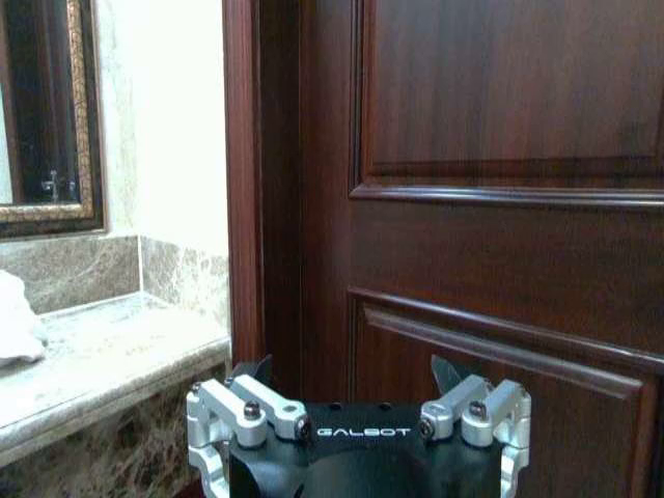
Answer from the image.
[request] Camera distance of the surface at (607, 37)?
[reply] Looks like 14.1 in.
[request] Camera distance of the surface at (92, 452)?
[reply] Looks like 18.7 in.
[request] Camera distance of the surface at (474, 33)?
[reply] Looks like 17.2 in.
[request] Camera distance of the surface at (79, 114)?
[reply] Looks like 27.2 in.
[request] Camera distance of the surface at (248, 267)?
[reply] Looks like 22.8 in.
